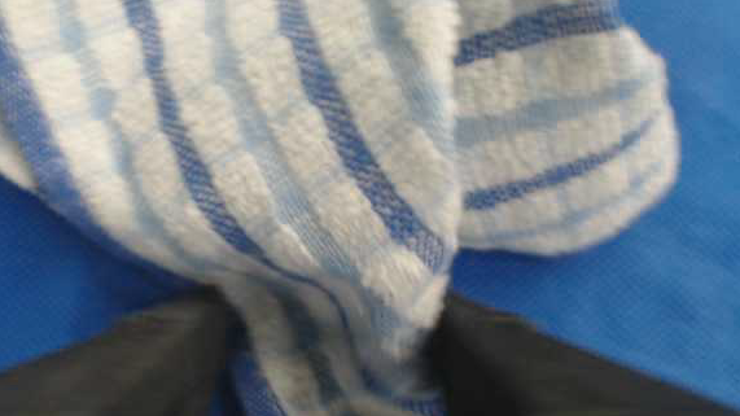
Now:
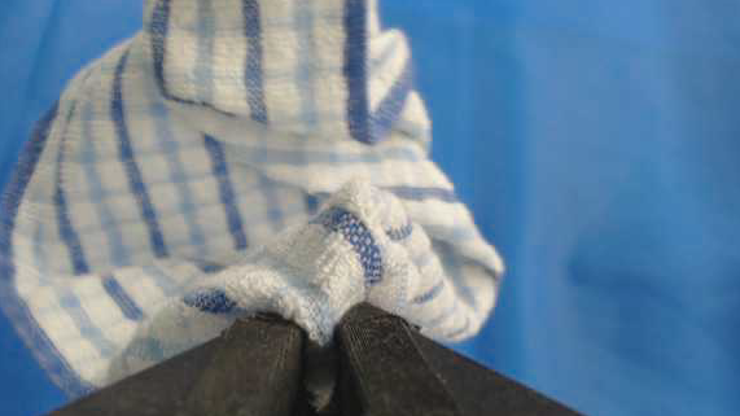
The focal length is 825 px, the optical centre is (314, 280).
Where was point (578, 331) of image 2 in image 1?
out of view
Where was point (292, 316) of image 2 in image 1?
moved
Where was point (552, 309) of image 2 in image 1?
out of view
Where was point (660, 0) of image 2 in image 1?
out of view
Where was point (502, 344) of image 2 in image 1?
out of view
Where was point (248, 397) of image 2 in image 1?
on the gripper
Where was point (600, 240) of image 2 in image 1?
out of view
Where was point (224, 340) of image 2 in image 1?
on the gripper
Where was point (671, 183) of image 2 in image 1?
out of view
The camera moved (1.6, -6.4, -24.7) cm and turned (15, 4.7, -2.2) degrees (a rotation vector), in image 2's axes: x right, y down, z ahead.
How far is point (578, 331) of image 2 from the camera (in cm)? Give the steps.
Same point in image 1: out of view, so can't triangulate
Depth by eye ≈ 45.9 cm
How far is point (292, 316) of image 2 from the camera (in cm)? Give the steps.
Same point in image 1: it moved, so can't triangulate
Depth by eye ≈ 13.0 cm
